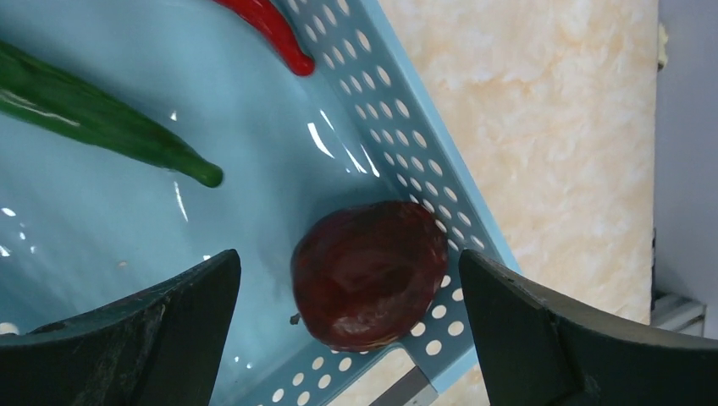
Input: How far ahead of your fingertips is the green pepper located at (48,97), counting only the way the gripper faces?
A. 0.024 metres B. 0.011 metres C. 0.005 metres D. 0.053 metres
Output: D. 0.053 metres
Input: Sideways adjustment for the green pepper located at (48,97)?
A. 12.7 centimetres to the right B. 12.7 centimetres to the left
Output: B. 12.7 centimetres to the left
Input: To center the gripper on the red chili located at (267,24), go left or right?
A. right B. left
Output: B. left
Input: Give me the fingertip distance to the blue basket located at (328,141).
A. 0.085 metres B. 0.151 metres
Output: A. 0.085 metres
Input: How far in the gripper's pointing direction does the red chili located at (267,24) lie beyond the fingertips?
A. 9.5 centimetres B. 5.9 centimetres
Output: A. 9.5 centimetres
